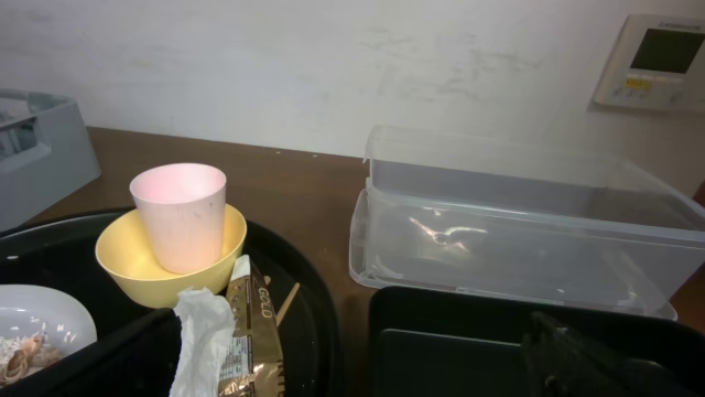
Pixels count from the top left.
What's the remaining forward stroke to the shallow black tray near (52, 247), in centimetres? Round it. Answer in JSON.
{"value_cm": 23}
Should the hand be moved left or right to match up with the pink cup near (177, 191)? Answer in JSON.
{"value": "left"}
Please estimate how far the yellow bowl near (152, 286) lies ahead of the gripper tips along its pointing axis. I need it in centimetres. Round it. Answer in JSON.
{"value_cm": 14}
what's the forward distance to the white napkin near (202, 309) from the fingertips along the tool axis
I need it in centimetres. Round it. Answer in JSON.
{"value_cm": 10}
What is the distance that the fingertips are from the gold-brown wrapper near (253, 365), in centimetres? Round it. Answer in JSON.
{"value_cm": 16}
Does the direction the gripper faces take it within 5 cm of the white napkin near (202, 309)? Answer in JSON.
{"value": false}
